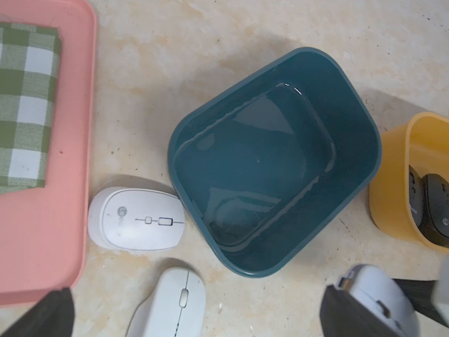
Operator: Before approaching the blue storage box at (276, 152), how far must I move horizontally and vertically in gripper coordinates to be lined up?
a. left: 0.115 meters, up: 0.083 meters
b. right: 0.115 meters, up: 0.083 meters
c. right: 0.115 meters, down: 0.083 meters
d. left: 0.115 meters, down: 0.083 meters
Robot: c
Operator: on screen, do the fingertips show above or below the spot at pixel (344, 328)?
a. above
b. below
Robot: a
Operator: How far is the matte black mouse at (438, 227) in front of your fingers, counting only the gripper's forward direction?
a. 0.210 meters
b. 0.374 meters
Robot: a
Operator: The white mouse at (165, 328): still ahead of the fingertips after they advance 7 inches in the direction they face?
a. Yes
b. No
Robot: b
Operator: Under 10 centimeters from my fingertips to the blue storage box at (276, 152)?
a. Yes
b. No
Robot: b
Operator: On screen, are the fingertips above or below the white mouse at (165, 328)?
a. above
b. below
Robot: a
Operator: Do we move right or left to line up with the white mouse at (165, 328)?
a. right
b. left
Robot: b
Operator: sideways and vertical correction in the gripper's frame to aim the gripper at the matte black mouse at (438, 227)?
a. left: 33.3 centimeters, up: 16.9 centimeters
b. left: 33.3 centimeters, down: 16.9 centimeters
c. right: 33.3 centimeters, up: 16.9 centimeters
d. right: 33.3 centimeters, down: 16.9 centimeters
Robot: d
